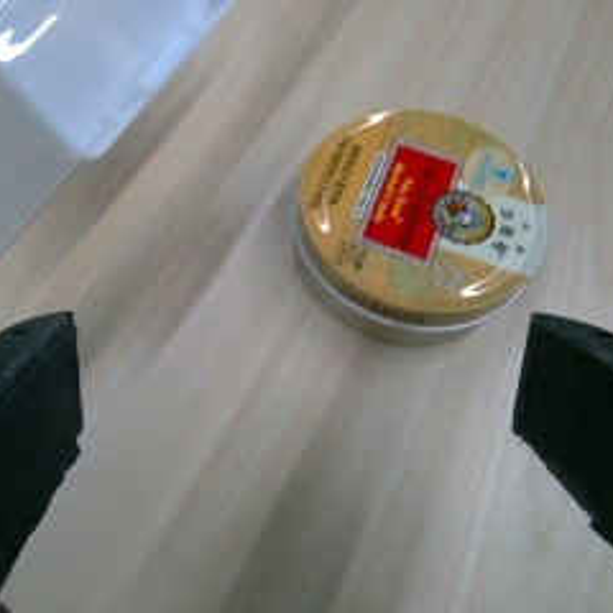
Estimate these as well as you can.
For my lab report, what is the width of the small round tin?
A. 6.8 cm
B. 11.8 cm
C. 4.0 cm
A.
Tell me how far into the scene the small round tin sits, measured from the camera.
A. 24.1 cm
B. 9.5 cm
C. 5.9 cm
D. 15.1 cm
D.
